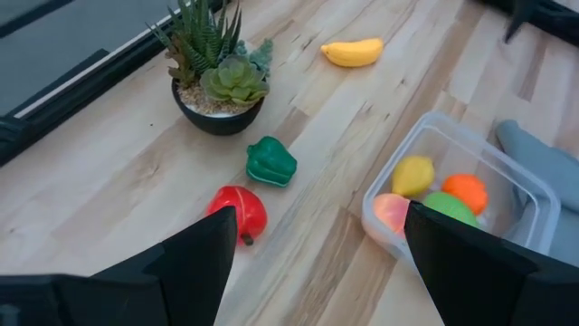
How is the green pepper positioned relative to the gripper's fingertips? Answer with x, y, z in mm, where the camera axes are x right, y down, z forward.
(-31, -21, 201)
